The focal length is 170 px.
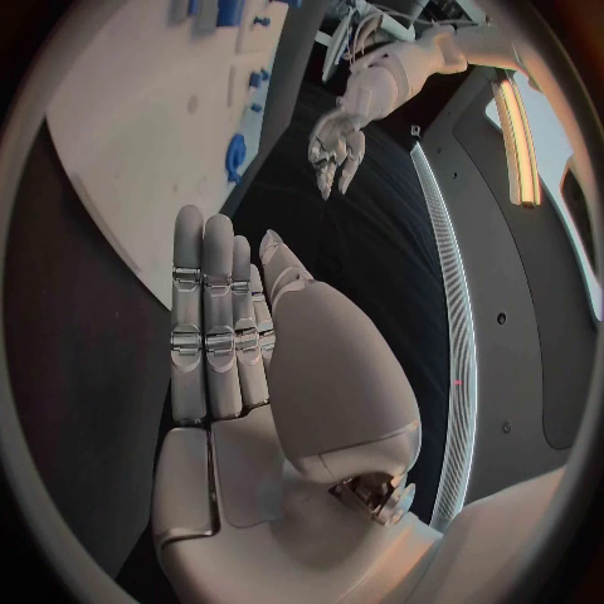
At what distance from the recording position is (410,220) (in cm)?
132.4

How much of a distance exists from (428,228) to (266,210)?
177.1 centimetres

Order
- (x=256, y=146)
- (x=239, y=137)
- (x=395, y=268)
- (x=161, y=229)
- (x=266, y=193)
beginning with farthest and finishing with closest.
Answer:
(x=395, y=268), (x=266, y=193), (x=256, y=146), (x=239, y=137), (x=161, y=229)

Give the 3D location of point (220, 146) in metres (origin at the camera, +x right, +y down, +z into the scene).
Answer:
(-0.115, -0.188, 0.199)

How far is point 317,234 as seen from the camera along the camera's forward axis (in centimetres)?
84.4

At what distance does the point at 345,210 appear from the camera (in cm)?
99.0

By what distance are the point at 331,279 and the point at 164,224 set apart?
0.709 meters

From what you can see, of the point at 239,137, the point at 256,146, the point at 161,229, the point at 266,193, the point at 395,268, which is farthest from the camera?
the point at 395,268

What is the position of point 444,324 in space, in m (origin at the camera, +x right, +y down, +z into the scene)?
(1.255, 0.150, 1.115)

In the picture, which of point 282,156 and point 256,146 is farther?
point 282,156

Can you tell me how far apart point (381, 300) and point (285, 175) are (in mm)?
801

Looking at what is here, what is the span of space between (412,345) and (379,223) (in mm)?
712

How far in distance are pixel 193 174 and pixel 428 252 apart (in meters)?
1.807

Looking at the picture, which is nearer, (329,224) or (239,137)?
(239,137)

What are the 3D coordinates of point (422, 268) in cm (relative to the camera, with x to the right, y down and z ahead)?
(103.0, -22.1, 116.7)

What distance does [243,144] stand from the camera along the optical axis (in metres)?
0.252

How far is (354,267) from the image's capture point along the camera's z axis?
87.7 cm

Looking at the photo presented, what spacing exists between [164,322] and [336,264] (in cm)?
75.7

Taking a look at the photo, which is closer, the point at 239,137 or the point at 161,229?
the point at 161,229

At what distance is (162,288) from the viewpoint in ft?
0.624

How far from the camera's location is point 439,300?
1.166 m

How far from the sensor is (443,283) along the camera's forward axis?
4.172ft

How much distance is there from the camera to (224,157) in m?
0.226
